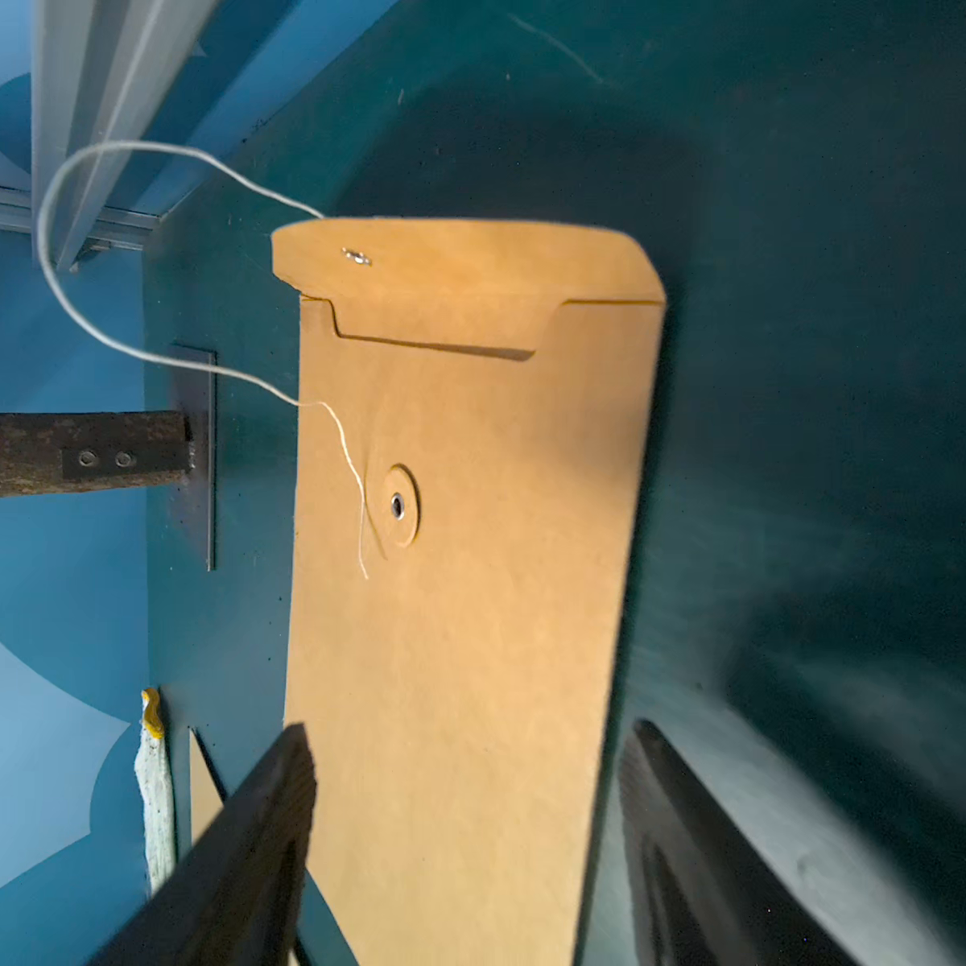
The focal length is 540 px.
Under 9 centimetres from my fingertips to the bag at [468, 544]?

yes

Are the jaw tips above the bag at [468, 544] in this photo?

no

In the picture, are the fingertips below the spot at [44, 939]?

no

